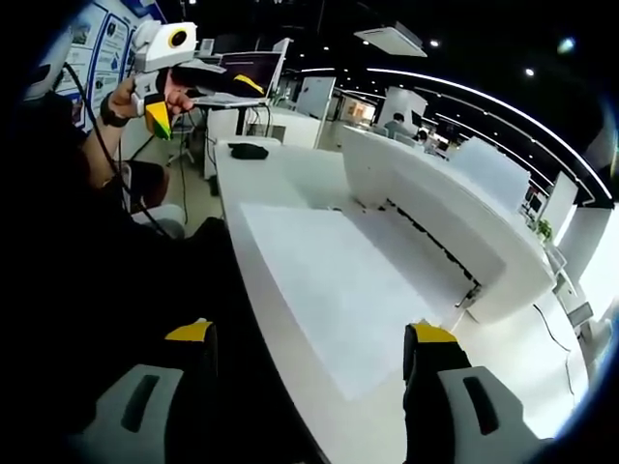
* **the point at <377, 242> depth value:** 0.284 metres.
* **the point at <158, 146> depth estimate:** 2.448 metres.
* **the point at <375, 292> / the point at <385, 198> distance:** 0.249 metres.
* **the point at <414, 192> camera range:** 0.299 metres.
